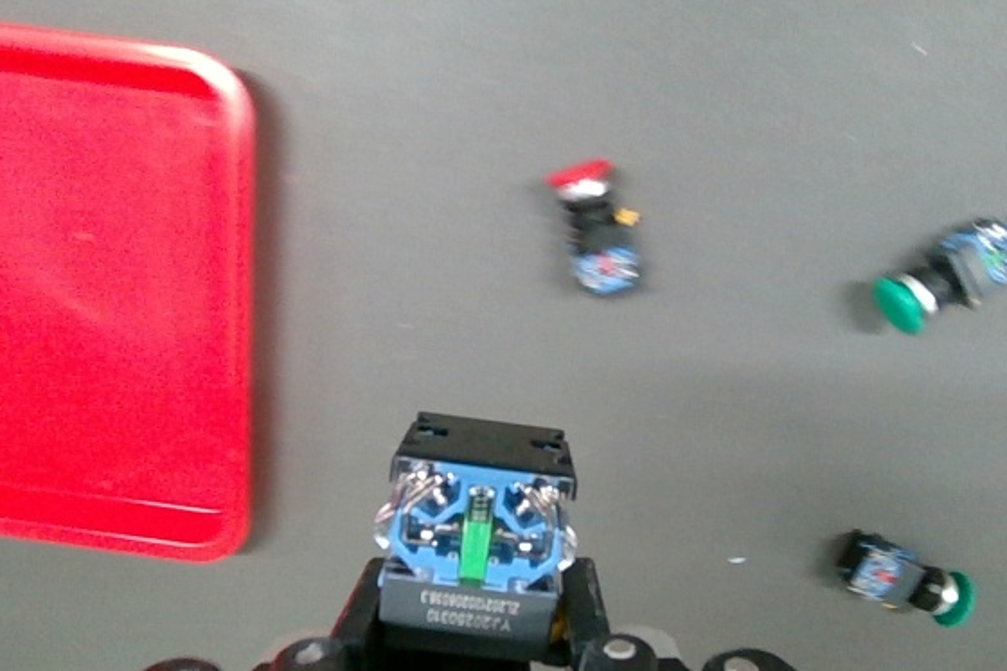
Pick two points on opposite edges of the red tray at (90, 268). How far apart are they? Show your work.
True size ≈ 33.4 cm
Edge pixels: (101, 38), (101, 549)
Apparent size = 549 - 38 = 511 px
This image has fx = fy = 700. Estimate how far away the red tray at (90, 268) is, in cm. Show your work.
Depth = focal length * true size / apparent size = 700 * 33.4 / 511 = 45.8 cm
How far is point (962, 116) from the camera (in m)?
0.401
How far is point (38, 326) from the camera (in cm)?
46.7
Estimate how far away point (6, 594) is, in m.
0.526
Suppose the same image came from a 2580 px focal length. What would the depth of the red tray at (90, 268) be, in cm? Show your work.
Depth = focal length * true size / apparent size = 2580 * 33.4 / 511 = 168.6 cm
